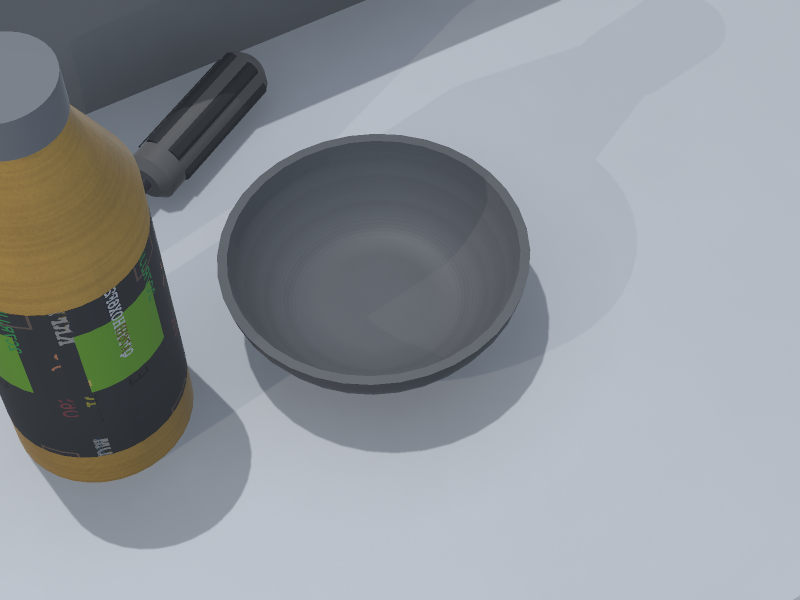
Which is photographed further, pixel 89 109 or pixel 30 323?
pixel 89 109

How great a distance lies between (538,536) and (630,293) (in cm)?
9.2

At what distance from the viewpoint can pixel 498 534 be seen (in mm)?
484

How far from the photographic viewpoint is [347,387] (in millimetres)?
484

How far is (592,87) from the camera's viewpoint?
583 mm

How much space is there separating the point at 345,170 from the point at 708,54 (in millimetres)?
143

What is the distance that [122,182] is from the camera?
16.69 inches

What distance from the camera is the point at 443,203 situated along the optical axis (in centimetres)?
53.8

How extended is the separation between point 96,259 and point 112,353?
3.9 centimetres

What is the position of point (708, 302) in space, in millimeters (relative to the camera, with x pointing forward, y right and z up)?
(529, 97, -1)

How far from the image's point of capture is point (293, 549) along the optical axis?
0.483 meters

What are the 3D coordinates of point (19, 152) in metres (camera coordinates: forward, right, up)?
(0.395, -0.090, 0.035)

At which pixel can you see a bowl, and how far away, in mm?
(373, 263), 537 mm

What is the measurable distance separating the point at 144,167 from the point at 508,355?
134mm

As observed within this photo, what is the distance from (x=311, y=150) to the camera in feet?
1.747

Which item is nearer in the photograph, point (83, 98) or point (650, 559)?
point (650, 559)

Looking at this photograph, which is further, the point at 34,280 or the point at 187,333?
the point at 187,333

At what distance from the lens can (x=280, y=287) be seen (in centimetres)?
52.9
